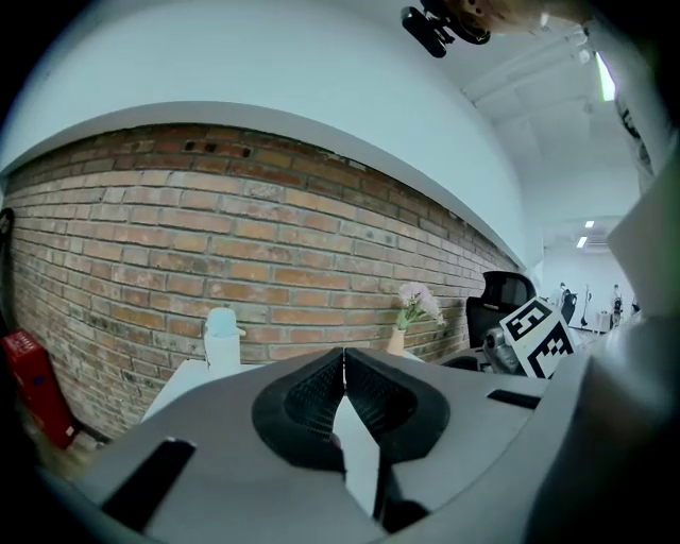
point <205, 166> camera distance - 32.7 cm
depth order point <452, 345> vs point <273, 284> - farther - Point <452, 345>
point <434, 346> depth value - 72.3 cm
